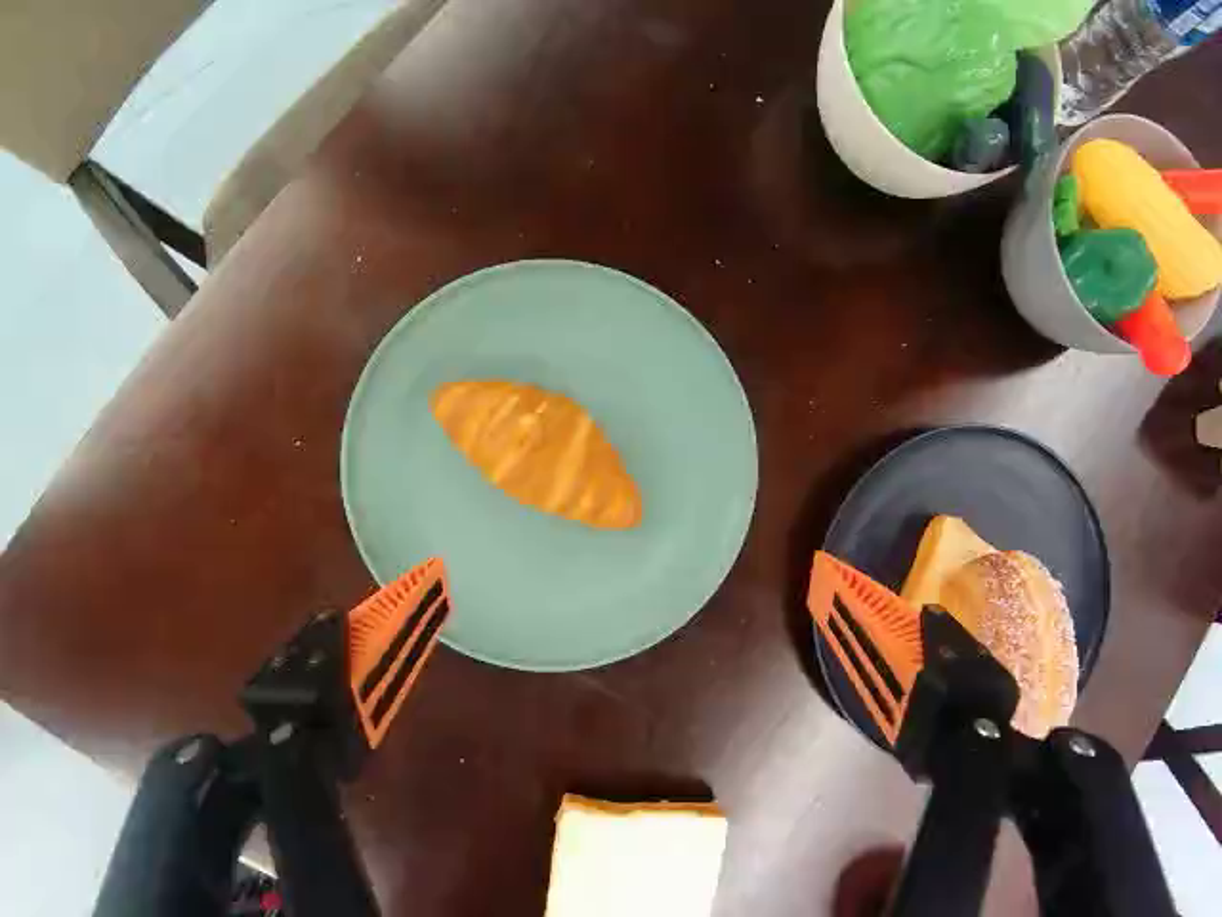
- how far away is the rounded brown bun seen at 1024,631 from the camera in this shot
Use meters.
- 0.272 m
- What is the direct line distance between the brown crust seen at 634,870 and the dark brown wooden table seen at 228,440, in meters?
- 0.374 m
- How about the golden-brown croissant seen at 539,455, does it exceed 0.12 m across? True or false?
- False
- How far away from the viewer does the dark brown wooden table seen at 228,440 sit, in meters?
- 0.274 m
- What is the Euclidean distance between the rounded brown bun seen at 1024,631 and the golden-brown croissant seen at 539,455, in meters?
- 0.310 m
